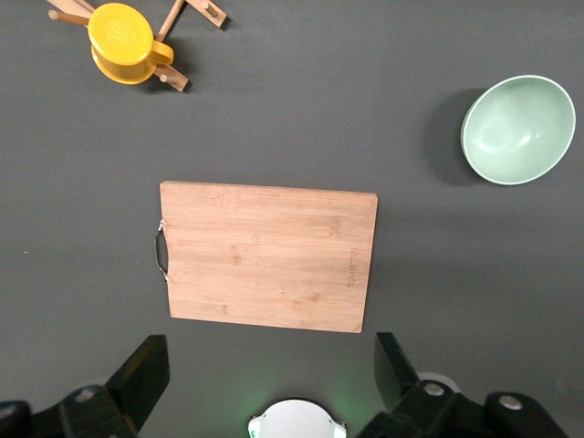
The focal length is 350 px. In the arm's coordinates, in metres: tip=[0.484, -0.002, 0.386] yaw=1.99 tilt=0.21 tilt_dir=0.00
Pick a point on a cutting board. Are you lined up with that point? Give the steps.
Cutting board: at (262, 255)
Spot straight below the gripper: (309, 193)
Offset right in the image ≈ -0.075 m
Offset up in the image ≈ -0.100 m
Image right, in the arm's axes = (cos(yaw), sin(yaw)) = (cos(1.99), sin(1.99)) = (-0.407, 0.913)
Image up, in the arm's axes = (-sin(yaw), cos(yaw)) = (-0.913, -0.407)
Move = offset right × image right + offset up × image up = -0.075 × (-0.407, 0.913) + (-0.100) × (-0.913, -0.407) = (0.122, -0.028) m
New position = tip + move = (0.484, -0.002) + (0.122, -0.028) = (0.606, -0.030) m
Distance to move = √(0.122² + (-0.028)²) = 0.125 m
Lined up (within 0.02 m)? 0.125 ≥ 0.02, so no
